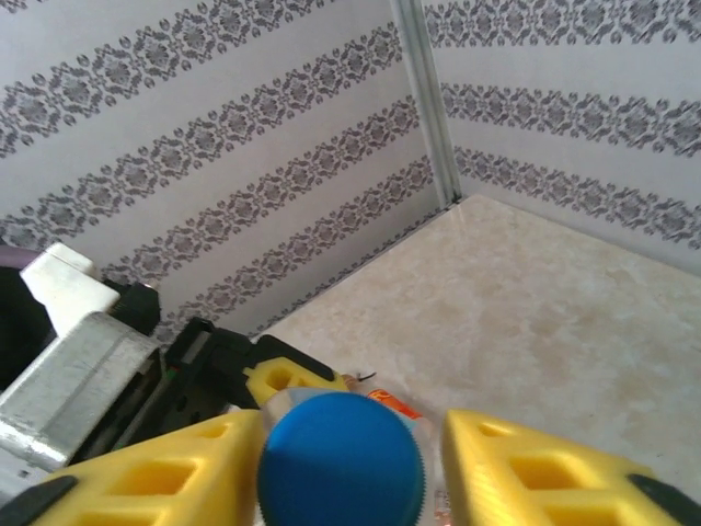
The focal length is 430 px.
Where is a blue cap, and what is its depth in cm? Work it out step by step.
Pixel: (342, 460)
Edge pixels: (261, 458), (422, 458)
Size in pixels = 422 - 261 = 161 px
True size ≈ 2.9 cm
Depth = focal length * true size / size in pixels = 430 * 2.9 / 161 = 7.7 cm
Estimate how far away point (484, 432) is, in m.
0.078
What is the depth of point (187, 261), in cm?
74.7
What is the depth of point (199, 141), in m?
0.682
